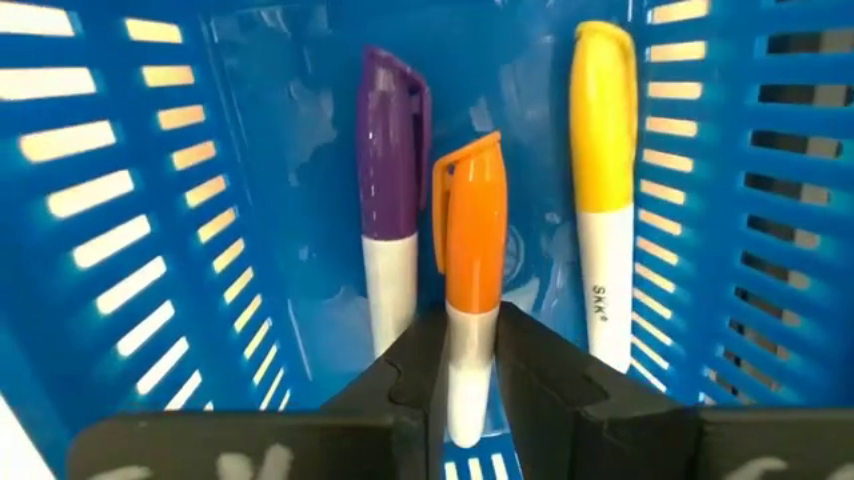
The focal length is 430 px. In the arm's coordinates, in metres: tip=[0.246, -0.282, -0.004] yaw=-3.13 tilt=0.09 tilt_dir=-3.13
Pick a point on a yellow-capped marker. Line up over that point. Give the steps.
Yellow-capped marker: at (602, 174)
Where the gripper would land: (470, 316)
Gap right in the picture ≈ 0.026 m
Gap up in the picture ≈ 0.037 m
Picture right, in the arm's axes = (cos(yaw), sin(yaw)) = (cos(-3.13), sin(-3.13)) = (-1.000, -0.012)
Picture up, in the arm's axes = (-sin(yaw), cos(yaw)) = (0.012, -1.000)
Move = gap right · picture right + gap up · picture up = 0.026 · (-1.000, -0.012) + 0.037 · (0.012, -1.000) = (-0.026, -0.037) m
Goal = tip + move = (0.246, -0.282) + (-0.026, -0.037) = (0.220, -0.319) m
Length of the move = √((-0.026)² + (-0.037)²) = 0.045 m
Lined up before moving (within 0.02 m)? 0.045 ≥ 0.02, so no
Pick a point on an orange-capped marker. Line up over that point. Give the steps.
Orange-capped marker: at (470, 254)
Where the gripper would land: (470, 316)
Gap right in the picture ≈ -0.003 m
Gap up in the picture ≈ 0.022 m
Picture right, in the arm's axes = (cos(yaw), sin(yaw)) = (cos(-3.13), sin(-3.13)) = (-1.000, -0.012)
Picture up, in the arm's axes = (-sin(yaw), cos(yaw)) = (0.012, -1.000)
Move = gap right · picture right + gap up · picture up = -0.003 · (-1.000, -0.012) + 0.022 · (0.012, -1.000) = (0.003, -0.022) m
Goal = tip + move = (0.246, -0.282) + (0.003, -0.022) = (0.249, -0.304) m
Length of the move = √(0.003² + (-0.022)²) = 0.022 m
Lined up before moving (within 0.02 m)? 0.022 ≥ 0.02, so no
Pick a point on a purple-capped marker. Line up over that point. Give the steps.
Purple-capped marker: at (388, 200)
Where the gripper would land: (470, 316)
Gap right in the picture ≈ -0.020 m
Gap up in the picture ≈ 0.032 m
Picture right, in the arm's axes = (cos(yaw), sin(yaw)) = (cos(-3.13), sin(-3.13)) = (-1.000, -0.012)
Picture up, in the arm's axes = (-sin(yaw), cos(yaw)) = (0.012, -1.000)
Move = gap right · picture right + gap up · picture up = -0.020 · (-1.000, -0.012) + 0.032 · (0.012, -1.000) = (0.020, -0.032) m
Goal = tip + move = (0.246, -0.282) + (0.020, -0.032) = (0.266, -0.314) m
Length of the move = √(0.020² + (-0.032)²) = 0.038 m
Lined up before moving (within 0.02 m)? 0.038 ≥ 0.02, so no
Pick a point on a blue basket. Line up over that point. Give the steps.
Blue basket: at (159, 200)
Where the gripper would land: (470, 316)
Gap right in the picture ≈ -0.057 m
Gap up in the picture ≈ 0.037 m
Picture right, in the arm's axes = (cos(yaw), sin(yaw)) = (cos(-3.13), sin(-3.13)) = (-1.000, -0.012)
Picture up, in the arm's axes = (-sin(yaw), cos(yaw)) = (0.012, -1.000)
Move = gap right · picture right + gap up · picture up = -0.057 · (-1.000, -0.012) + 0.037 · (0.012, -1.000) = (0.057, -0.036) m
Goal = tip + move = (0.246, -0.282) + (0.057, -0.036) = (0.303, -0.318) m
Length of the move = √(0.057² + (-0.036)²) = 0.067 m
Lined up before moving (within 0.02 m)? 0.067 ≥ 0.02, so no
